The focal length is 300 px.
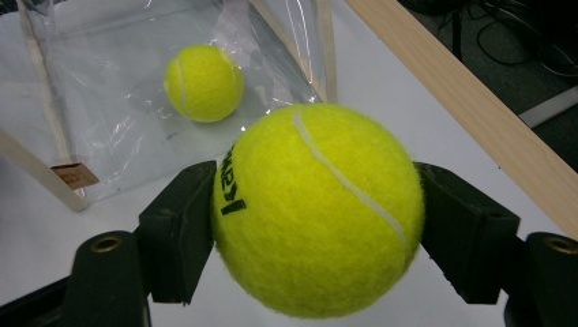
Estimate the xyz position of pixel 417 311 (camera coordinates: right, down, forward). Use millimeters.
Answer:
(100, 115, 227)

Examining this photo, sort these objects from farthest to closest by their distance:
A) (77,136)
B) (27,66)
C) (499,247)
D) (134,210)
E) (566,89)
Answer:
(566,89), (27,66), (77,136), (134,210), (499,247)

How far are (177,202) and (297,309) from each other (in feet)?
0.133

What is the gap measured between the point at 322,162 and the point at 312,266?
24mm

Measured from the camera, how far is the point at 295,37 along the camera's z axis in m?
0.338

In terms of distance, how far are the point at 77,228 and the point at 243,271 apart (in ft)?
0.720

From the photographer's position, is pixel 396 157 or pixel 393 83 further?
pixel 393 83

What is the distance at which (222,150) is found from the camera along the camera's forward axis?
273 mm

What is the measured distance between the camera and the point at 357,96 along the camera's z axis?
317 millimetres

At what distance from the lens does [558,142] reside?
114.7 centimetres

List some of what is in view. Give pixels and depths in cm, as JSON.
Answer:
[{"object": "held ball", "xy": [316, 207], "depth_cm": 6.9}]

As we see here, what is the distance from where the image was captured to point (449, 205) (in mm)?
77

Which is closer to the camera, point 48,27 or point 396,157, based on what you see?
point 396,157

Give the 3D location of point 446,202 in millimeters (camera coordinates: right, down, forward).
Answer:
(42, 10, 78)

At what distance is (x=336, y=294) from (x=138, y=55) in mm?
331

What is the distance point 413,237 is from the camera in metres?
0.078

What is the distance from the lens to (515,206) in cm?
27.5

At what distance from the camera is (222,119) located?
0.945ft
